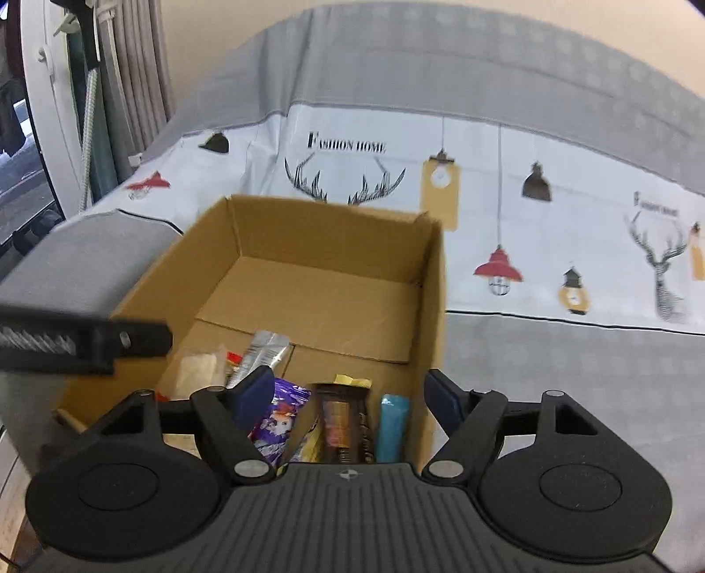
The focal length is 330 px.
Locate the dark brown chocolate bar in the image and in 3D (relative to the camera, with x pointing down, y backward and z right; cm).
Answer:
(344,423), at (10.9, -27.0, -0.5)

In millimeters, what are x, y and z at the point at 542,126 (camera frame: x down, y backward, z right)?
(-294, -445, 332)

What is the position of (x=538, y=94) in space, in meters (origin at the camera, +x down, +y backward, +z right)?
(-0.359, -0.434, 0.334)

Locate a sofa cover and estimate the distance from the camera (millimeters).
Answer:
(507, 212), 466 millimeters

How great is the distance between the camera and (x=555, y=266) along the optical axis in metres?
0.451

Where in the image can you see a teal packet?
(392, 423)

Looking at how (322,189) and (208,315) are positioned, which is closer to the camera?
(208,315)

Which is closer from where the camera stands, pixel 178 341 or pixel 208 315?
pixel 178 341

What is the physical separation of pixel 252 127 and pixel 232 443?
59.8 cm

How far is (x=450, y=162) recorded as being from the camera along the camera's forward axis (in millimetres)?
476

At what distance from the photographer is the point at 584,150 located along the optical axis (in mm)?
437

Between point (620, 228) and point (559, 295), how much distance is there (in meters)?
0.199

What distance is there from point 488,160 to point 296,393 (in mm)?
447

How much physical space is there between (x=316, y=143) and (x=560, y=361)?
490 mm

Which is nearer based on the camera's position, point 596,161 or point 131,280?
point 131,280

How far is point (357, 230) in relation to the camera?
1.298 feet

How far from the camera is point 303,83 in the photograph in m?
0.494

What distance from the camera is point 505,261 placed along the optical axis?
460 millimetres

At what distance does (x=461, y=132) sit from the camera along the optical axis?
18.50 inches

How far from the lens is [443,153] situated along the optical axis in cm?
47.7
